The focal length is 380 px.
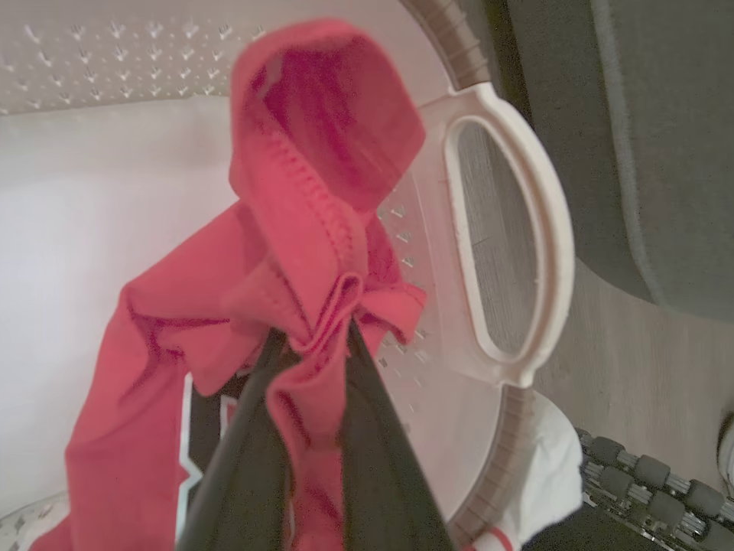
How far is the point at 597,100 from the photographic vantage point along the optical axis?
0.242m

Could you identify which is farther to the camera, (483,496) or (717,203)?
(717,203)

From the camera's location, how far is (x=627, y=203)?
0.841 ft

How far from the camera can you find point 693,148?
21.5cm

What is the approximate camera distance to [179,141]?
6.64 inches

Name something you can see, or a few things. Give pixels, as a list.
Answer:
- thin red jersey (298,191)

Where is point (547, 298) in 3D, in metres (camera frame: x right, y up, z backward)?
(0.063, -0.008, -0.140)

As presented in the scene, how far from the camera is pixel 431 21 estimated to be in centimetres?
12.1

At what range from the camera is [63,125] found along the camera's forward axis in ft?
0.450

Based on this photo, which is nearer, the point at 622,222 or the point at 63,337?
the point at 63,337

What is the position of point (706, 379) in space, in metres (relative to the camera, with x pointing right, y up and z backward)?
(0.562, -0.173, -0.661)

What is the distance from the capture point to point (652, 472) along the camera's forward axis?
0.983 ft

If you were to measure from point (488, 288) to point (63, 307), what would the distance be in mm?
335

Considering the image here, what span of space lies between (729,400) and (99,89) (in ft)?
3.367

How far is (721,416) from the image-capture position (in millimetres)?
724

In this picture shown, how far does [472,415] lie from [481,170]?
25.2 centimetres

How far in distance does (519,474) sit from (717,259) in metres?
0.189

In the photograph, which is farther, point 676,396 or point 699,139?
point 676,396
